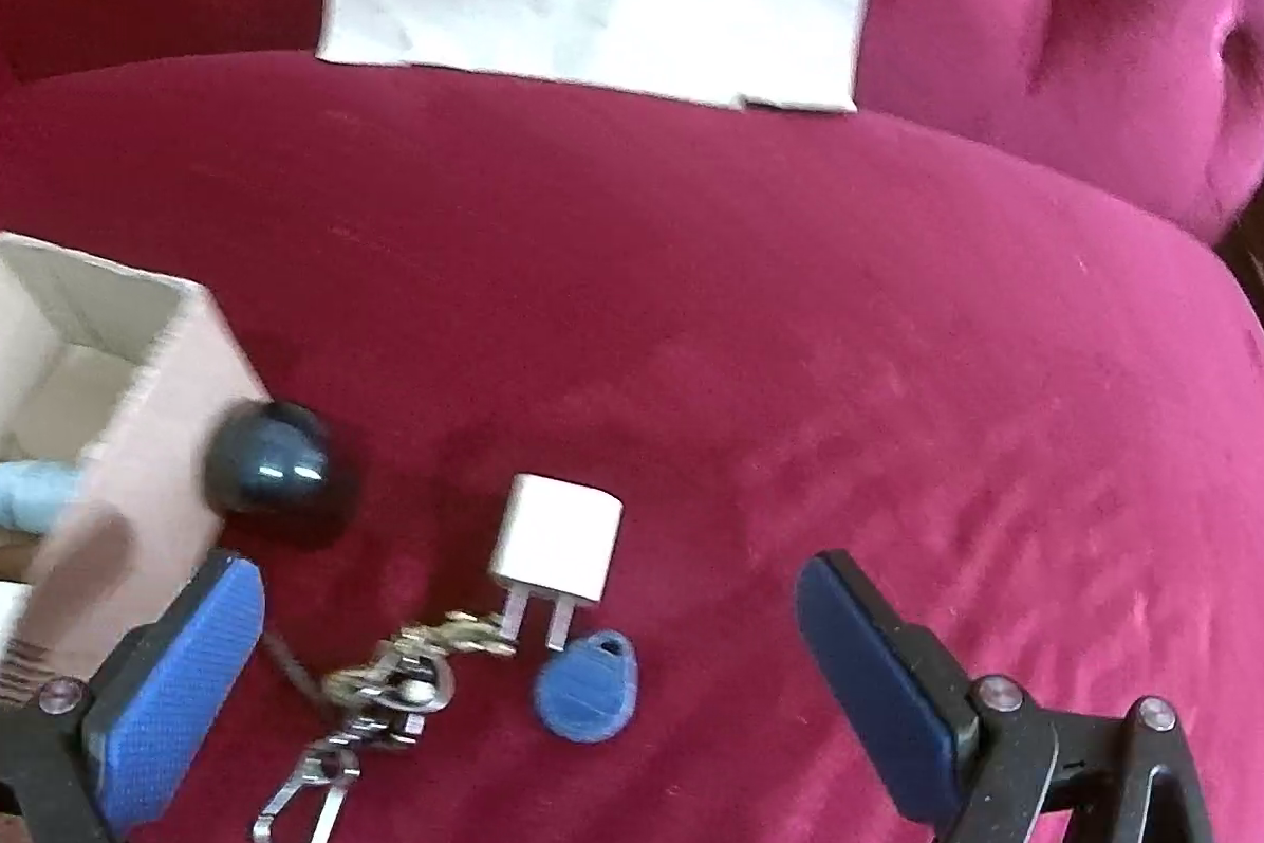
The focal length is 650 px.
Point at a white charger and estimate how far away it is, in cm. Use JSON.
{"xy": [554, 548], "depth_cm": 16.7}
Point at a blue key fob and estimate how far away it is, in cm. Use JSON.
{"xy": [589, 686], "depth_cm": 16.4}
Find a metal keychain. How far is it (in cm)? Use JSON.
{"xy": [384, 700], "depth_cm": 15.9}
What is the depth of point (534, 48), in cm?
32.7
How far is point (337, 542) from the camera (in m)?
0.19
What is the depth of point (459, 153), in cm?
28.9
